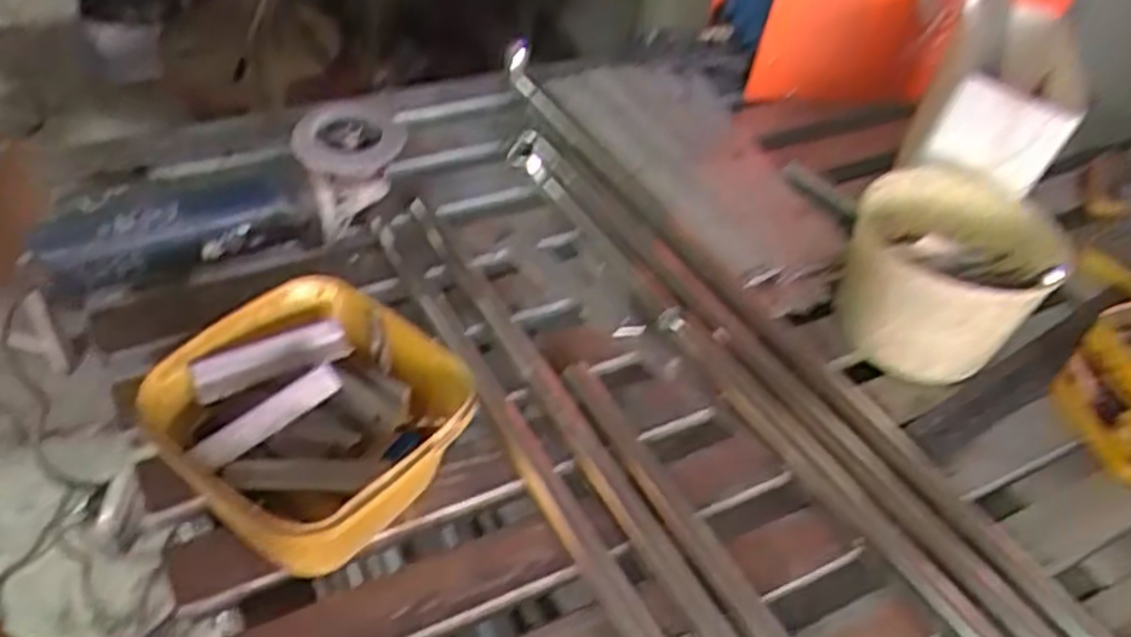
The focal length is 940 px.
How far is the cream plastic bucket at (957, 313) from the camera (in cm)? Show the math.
Opposite edges: (844, 269), (1071, 269)
Physical size ≈ 19.0 cm
Size in the image = 1071 - 844 = 227 px
Depth = focal length * physical size / size in the image = 940 * 19.0 / 227 = 78.7 cm
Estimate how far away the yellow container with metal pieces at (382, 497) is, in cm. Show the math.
Opposite edges: (208, 509), (403, 316)
Physical size ≈ 18.5 cm
Size in the image = sqrt((403 - 208)^2 + (509 - 316)^2) = 274 px
Depth = focal length * physical size / size in the image = 940 * 18.5 / 274 = 63.5 cm
